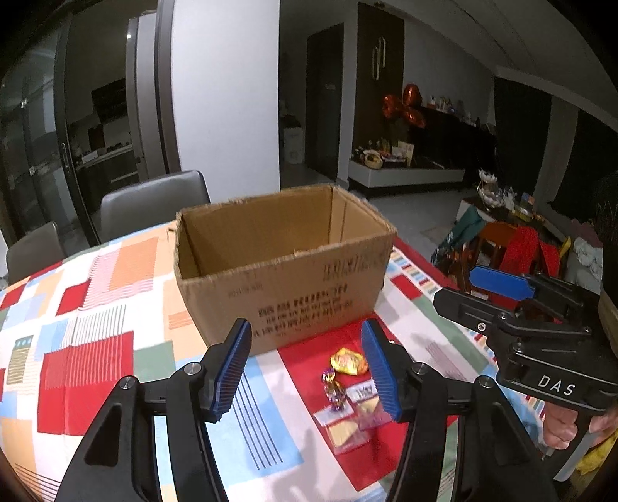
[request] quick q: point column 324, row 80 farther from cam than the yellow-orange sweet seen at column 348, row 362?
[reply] Yes
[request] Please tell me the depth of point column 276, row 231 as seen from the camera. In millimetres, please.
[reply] 351 mm
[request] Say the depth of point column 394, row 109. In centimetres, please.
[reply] 203.7 cm
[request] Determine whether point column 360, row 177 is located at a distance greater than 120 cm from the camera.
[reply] Yes
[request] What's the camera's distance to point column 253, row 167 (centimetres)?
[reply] 131.2 cm
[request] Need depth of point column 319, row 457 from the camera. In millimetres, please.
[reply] 186 mm
